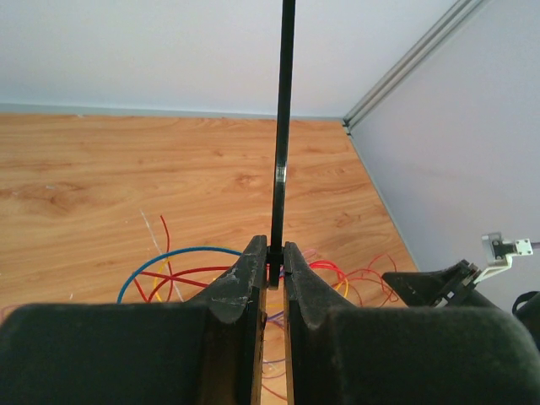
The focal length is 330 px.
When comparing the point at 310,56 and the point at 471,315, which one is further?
the point at 310,56

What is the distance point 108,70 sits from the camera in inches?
20.47

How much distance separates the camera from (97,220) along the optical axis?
47.6 cm

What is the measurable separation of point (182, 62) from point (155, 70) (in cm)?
4.8

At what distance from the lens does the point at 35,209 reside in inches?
17.45

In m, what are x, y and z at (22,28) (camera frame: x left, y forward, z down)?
(0.325, 0.419, -0.228)

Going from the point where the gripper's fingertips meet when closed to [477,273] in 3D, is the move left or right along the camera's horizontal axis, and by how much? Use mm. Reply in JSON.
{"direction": "right", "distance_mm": 273}

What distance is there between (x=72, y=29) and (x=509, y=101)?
0.77 metres

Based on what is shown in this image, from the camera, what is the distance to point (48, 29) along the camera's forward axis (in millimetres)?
432

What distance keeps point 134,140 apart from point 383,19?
53.0cm

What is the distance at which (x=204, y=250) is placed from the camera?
0.53m

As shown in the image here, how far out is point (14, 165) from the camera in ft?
1.50

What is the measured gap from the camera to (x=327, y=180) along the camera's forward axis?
0.76m

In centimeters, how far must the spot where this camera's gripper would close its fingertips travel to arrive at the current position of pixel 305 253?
49.3

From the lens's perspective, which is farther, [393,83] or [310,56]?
[393,83]

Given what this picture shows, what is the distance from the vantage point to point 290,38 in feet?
0.41

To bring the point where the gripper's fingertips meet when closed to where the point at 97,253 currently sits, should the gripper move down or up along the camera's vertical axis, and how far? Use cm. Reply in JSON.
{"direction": "down", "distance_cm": 4.8}

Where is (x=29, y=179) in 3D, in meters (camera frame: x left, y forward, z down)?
(0.345, 0.458, -0.037)

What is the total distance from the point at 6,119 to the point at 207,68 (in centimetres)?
31.9

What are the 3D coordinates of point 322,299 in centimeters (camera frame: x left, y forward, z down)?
(-1.2, 8.2, 2.3)

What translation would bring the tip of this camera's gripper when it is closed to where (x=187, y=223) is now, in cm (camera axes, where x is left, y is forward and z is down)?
(14.4, 39.6, 1.1)

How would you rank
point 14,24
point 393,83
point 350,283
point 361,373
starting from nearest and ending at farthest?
point 361,373
point 14,24
point 350,283
point 393,83

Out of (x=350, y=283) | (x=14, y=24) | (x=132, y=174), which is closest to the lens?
(x=14, y=24)

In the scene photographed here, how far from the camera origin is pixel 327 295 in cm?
8.5

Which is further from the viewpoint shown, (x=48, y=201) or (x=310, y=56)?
(x=310, y=56)

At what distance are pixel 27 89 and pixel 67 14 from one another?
15.1 cm

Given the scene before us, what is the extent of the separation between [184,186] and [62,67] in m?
0.25
